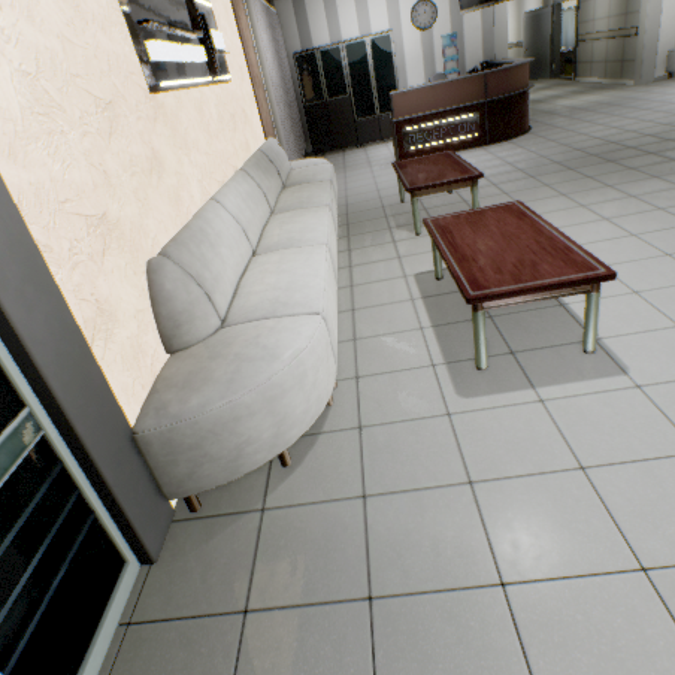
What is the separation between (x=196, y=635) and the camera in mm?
1854

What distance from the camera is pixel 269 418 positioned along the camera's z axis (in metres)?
2.29

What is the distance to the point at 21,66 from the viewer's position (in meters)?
1.85

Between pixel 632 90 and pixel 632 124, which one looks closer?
pixel 632 124

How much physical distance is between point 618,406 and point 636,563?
91cm

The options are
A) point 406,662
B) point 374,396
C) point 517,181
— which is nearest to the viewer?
point 406,662

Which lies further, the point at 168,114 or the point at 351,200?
the point at 351,200

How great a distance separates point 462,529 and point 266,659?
0.91 meters

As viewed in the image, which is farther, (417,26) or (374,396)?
(417,26)

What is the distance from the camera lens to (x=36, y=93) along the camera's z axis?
1919 mm

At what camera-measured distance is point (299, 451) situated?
264 centimetres

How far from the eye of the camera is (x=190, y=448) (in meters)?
2.16

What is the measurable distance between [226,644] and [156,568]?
55cm

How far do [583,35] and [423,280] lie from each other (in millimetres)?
13298

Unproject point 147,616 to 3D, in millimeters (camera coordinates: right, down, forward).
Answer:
(-789, 1149, 1963)

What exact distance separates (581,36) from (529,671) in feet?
53.4

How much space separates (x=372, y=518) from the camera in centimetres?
217

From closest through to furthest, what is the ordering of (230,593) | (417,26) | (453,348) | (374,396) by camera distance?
(230,593) → (374,396) → (453,348) → (417,26)

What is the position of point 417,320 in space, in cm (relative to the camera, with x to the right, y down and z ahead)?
(60, -13, 366)

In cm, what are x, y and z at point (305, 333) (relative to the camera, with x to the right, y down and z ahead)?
(-17, -2, 253)

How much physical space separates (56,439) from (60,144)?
125 cm

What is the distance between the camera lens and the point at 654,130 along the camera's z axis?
7.25 meters

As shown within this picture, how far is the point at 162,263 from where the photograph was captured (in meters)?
2.52
